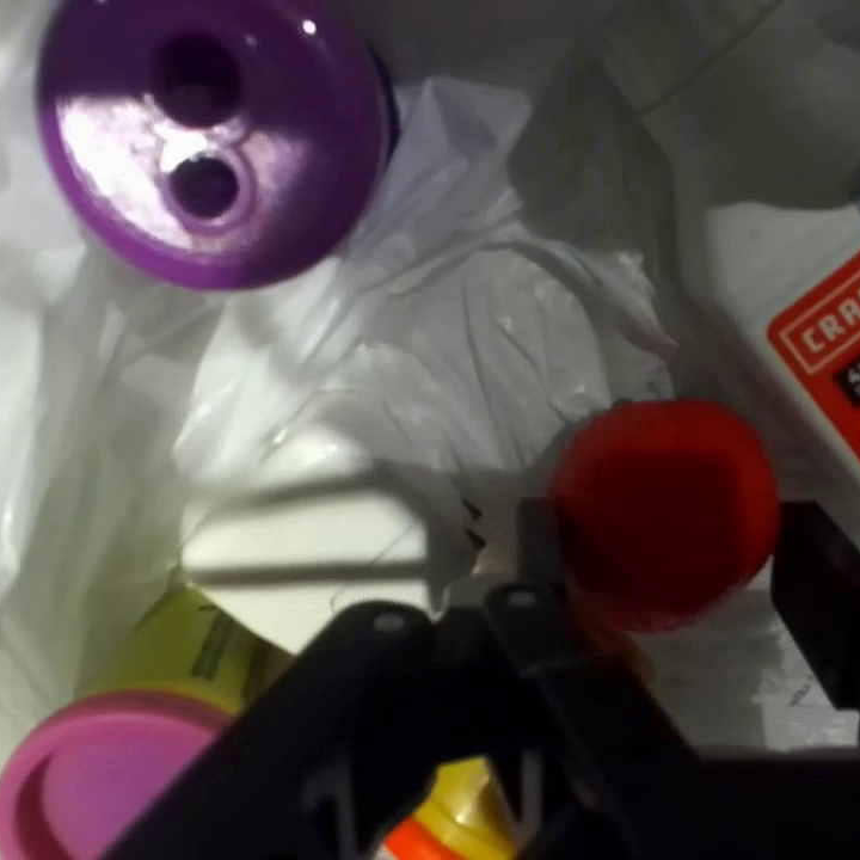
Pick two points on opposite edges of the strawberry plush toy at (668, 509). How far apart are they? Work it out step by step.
Real size ≈ 4.1 cm
Opposite edges: (640, 402), (696, 616)
Size in the image = √((696 - 640)² + (616 - 402)²) = 221 px
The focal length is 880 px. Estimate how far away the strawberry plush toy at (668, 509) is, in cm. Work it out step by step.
Distance = focal length × real size / size in the image = 880 × 4.1 / 221 = 16.3 cm
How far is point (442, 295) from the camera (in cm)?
17.7
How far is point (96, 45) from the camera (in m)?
0.11
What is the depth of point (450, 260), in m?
0.17
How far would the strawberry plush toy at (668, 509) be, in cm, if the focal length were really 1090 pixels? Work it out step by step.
Distance = focal length × real size / size in the image = 1090 × 4.1 / 221 = 20.2 cm
